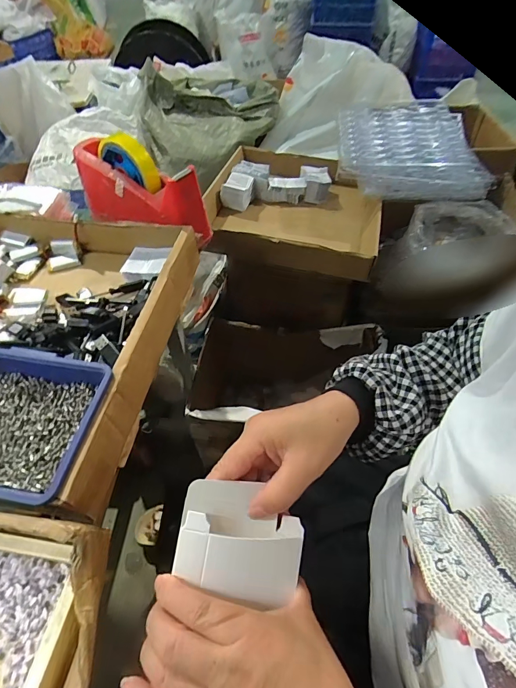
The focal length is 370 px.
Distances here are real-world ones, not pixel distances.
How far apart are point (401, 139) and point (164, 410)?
0.893 metres

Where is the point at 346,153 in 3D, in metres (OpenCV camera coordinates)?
(0.184, -0.398, 0.783)

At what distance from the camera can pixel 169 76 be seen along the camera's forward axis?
4.963 ft

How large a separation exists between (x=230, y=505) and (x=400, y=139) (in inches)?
32.92

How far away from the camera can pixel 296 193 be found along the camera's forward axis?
876 mm

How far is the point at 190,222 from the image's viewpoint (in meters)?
0.487

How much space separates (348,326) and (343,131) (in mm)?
447

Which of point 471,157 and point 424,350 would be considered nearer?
point 424,350

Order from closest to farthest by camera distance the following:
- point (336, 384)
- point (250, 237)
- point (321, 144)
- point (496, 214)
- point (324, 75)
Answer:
point (336, 384) < point (250, 237) < point (496, 214) < point (324, 75) < point (321, 144)

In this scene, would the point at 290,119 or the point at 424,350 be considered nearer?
the point at 424,350

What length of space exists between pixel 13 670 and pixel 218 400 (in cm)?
85.5

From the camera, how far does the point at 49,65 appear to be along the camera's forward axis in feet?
6.903

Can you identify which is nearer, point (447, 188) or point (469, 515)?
point (469, 515)

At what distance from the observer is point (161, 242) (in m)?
0.511

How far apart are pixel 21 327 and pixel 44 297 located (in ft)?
0.222

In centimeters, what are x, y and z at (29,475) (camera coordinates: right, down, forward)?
(-18.3, 10.6, 30.0)

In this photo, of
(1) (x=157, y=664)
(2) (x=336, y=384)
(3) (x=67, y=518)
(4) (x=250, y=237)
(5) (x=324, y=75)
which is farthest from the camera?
(5) (x=324, y=75)

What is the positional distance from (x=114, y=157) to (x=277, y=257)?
327 mm

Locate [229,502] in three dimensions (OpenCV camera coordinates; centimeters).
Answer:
(-2.0, 11.1, 26.3)

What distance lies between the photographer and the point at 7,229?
0.526 metres

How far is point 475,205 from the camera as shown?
794 millimetres

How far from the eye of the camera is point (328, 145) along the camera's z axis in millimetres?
1311

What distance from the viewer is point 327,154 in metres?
1.338
